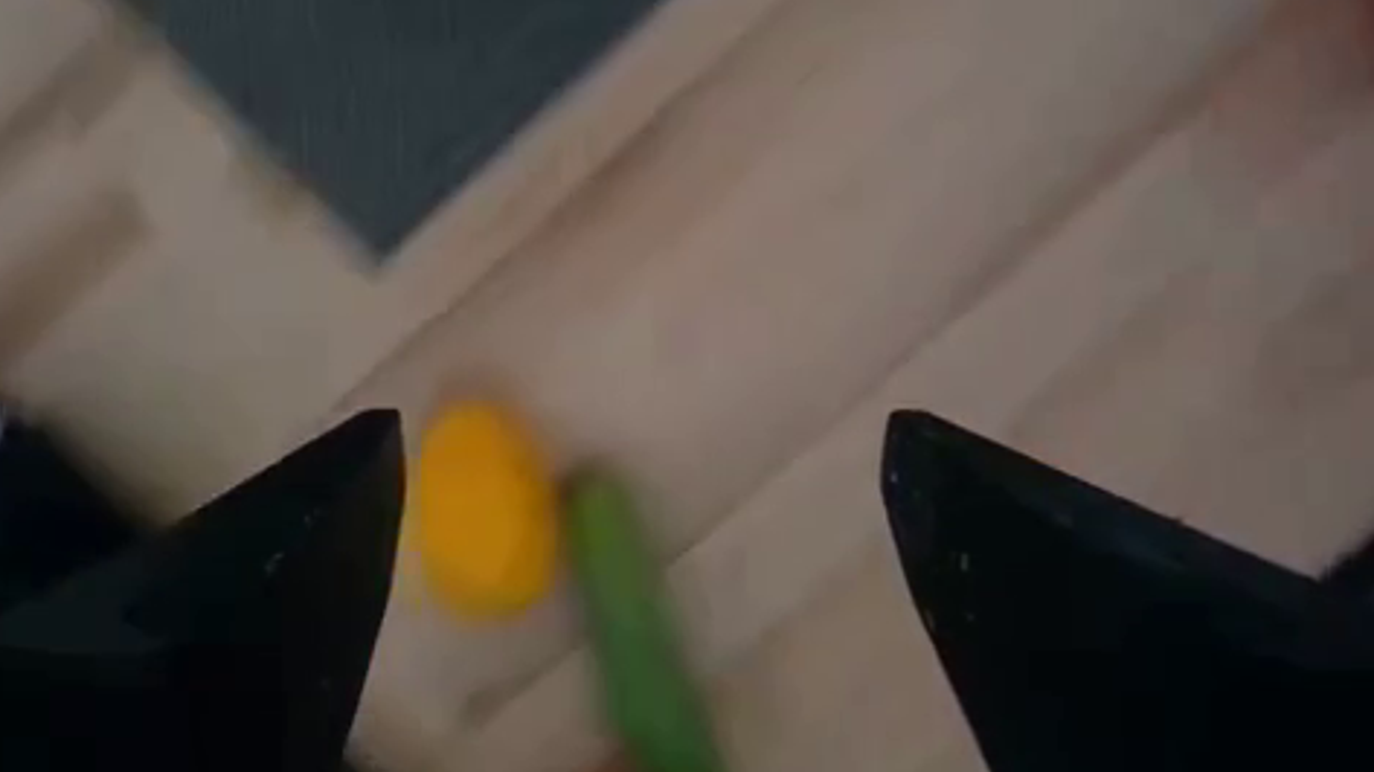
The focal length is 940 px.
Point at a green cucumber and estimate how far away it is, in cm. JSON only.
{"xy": [649, 692], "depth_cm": 35.2}
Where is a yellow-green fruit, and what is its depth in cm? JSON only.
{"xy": [486, 526], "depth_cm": 31.9}
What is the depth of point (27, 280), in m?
0.346
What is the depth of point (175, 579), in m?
0.064
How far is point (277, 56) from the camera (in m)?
0.336
